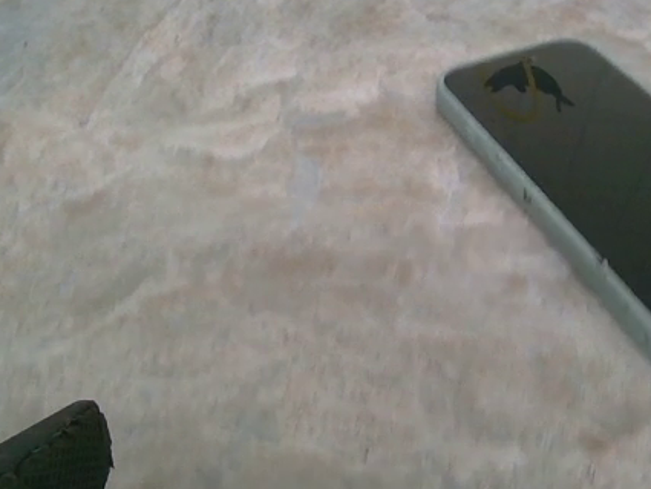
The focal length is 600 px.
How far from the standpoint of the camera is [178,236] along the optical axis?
193mm

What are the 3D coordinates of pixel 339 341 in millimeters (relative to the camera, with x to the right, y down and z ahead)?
(4, 26, 165)

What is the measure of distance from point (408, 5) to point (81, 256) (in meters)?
0.19

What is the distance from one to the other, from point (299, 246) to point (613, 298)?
0.308 ft

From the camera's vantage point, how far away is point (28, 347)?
0.556 feet

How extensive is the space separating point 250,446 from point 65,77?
179 millimetres

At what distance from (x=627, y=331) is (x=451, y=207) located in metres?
0.07

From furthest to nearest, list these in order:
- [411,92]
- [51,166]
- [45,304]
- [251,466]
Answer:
[411,92], [51,166], [45,304], [251,466]

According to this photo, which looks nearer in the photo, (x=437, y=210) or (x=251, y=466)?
(x=251, y=466)

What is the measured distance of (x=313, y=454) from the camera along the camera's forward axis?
145 millimetres

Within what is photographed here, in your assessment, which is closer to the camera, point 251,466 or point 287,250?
point 251,466

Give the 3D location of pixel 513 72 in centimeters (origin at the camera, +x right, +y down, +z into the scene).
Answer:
(7.3, -6.7, 22.5)

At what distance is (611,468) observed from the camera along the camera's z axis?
13.8cm

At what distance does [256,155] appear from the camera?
216 mm

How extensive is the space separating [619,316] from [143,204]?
15.1 cm

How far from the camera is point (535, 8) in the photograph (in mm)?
280

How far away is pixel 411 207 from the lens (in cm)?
19.6

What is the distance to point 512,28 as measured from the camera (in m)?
0.27

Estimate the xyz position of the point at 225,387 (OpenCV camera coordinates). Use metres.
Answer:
(-0.025, 0.036, 0.158)

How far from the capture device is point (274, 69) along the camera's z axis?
251 millimetres

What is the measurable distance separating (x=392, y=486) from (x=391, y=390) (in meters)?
0.02

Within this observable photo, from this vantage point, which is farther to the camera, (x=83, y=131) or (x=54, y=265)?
(x=83, y=131)

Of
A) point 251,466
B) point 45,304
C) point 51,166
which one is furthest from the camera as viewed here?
point 51,166
